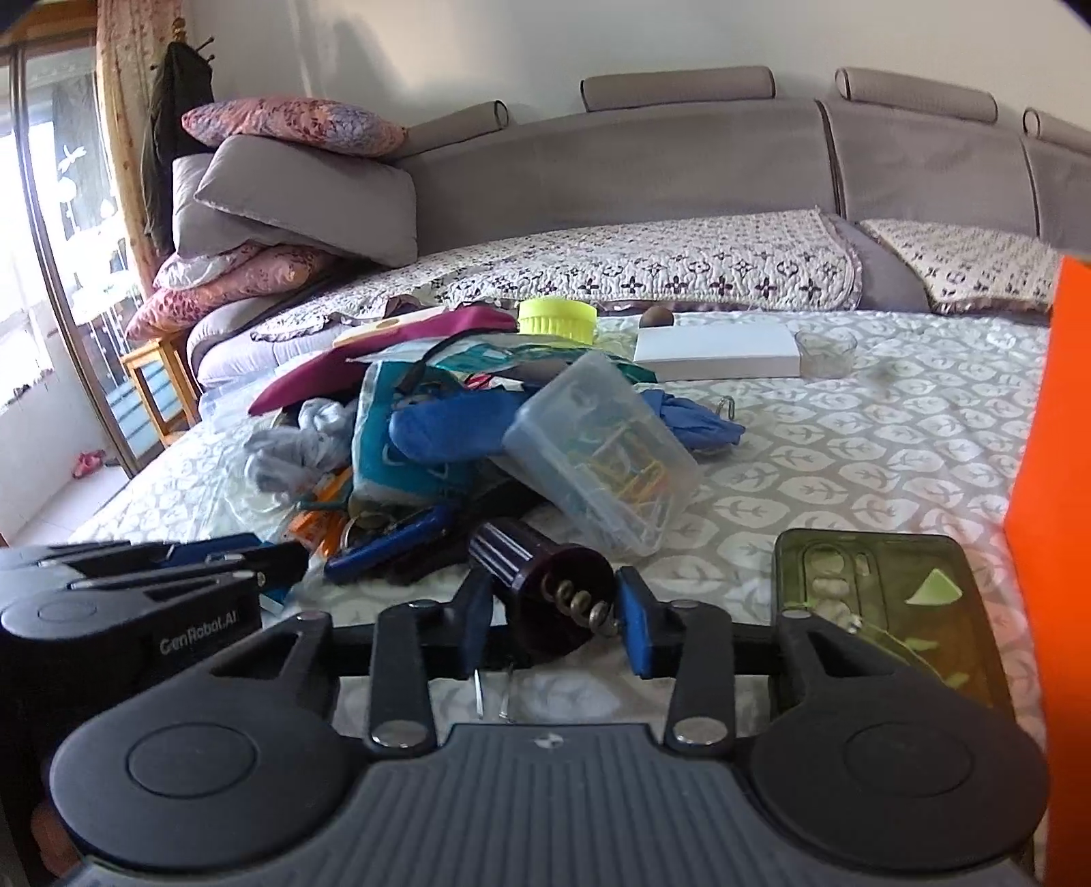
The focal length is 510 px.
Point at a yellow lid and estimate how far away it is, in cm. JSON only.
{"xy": [556, 311], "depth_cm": 33.2}
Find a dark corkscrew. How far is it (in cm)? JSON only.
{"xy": [546, 580], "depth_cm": 12.6}
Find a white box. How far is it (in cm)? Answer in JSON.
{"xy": [716, 352], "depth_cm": 28.6}
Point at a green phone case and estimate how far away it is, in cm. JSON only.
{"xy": [887, 601], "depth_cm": 13.0}
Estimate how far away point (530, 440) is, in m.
0.174
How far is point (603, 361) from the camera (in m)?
0.193
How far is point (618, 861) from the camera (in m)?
0.037
